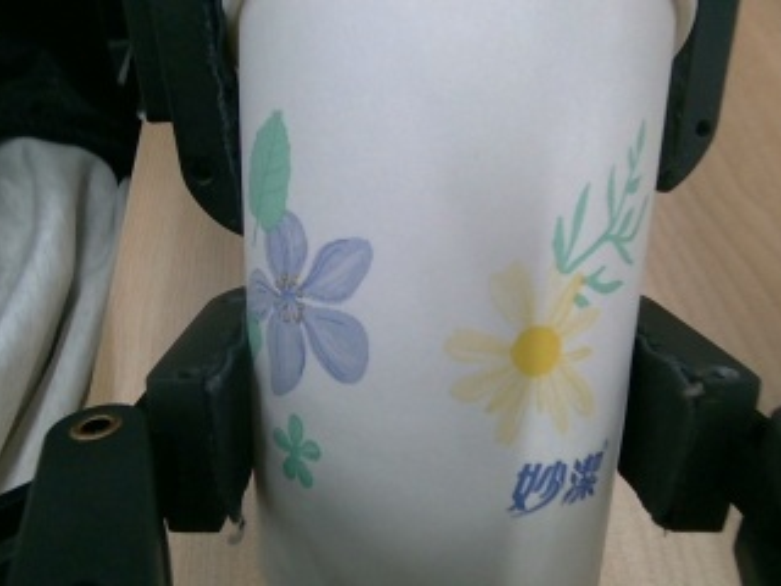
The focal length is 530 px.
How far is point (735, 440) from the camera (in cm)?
6.6
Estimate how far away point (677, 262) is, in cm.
19.2
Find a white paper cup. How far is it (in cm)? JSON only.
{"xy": [452, 294], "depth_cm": 5.7}
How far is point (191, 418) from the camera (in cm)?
6.5
